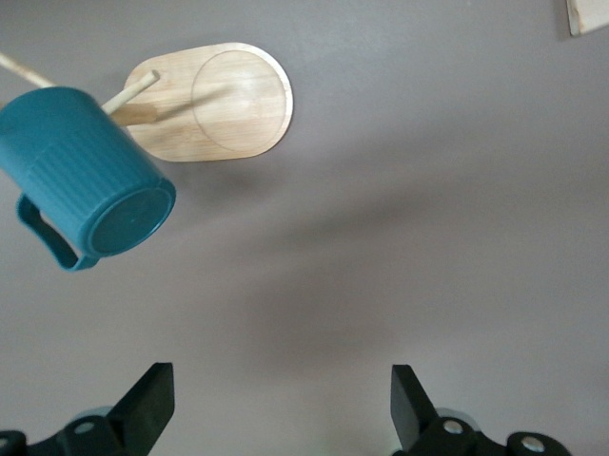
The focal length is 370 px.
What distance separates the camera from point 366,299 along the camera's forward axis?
0.55 m

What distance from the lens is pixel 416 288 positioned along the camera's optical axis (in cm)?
53.4

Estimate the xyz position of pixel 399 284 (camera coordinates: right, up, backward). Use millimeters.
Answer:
(133, -76, -534)

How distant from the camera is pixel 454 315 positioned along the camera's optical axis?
54.6 cm

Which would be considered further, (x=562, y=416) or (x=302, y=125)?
(x=562, y=416)

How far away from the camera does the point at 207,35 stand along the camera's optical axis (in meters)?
0.44

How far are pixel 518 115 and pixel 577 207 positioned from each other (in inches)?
5.95

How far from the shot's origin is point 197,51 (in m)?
0.44

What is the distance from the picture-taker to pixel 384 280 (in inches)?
20.97

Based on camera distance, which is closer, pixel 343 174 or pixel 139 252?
pixel 343 174

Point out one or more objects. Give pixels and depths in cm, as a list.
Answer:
- cup (86,175): 23.8 cm

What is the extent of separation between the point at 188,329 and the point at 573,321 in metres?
0.58

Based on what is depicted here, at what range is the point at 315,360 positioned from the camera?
0.59m

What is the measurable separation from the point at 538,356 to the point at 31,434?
89.2 cm

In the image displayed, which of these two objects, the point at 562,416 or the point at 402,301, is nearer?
the point at 402,301

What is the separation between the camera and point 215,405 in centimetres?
63.2

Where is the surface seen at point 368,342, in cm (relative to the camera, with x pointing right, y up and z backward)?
(9.5, -17.1, -57.1)

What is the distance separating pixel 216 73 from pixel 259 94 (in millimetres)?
57
